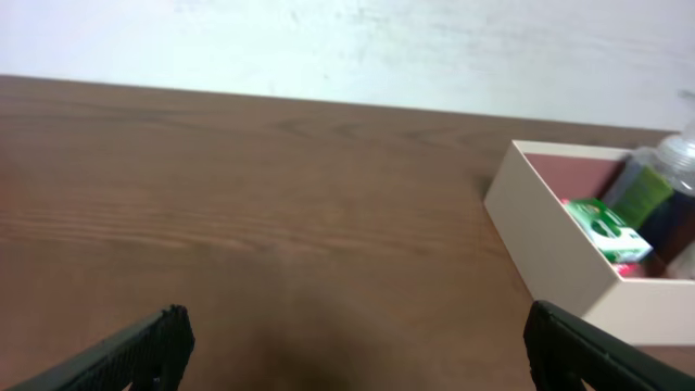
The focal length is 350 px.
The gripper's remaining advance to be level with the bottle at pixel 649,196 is 26 centimeters.
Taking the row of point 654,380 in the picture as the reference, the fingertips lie above it.
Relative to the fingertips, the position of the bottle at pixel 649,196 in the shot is higher.
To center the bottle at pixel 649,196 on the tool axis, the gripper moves 31 centimeters right and 9 centimeters down.
